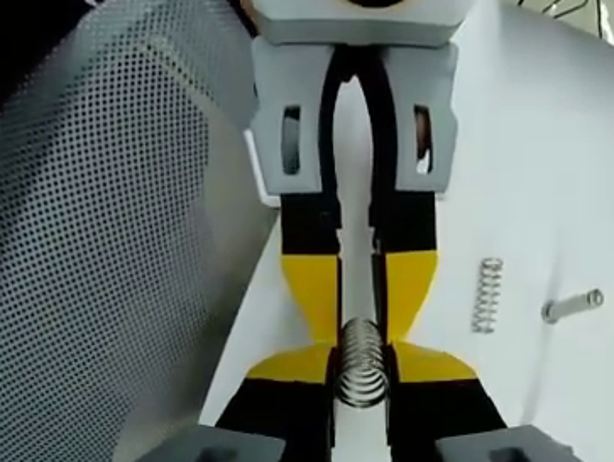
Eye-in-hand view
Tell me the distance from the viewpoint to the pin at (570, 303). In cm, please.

18.0 cm

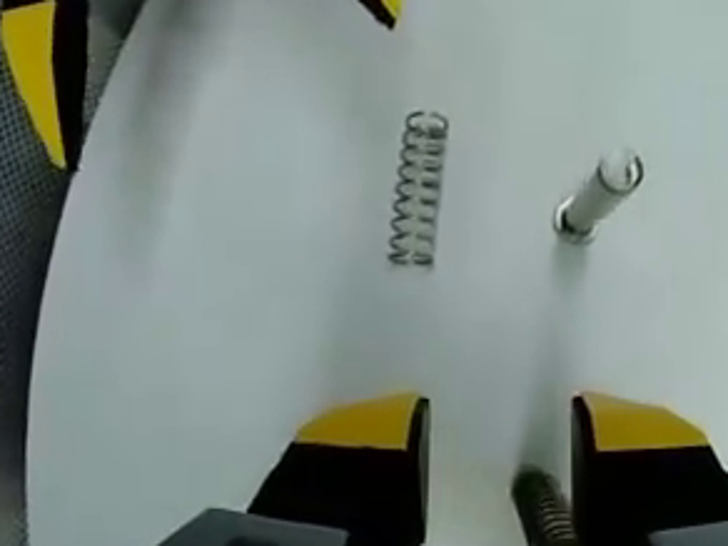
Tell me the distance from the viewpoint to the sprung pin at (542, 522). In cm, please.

12.3 cm

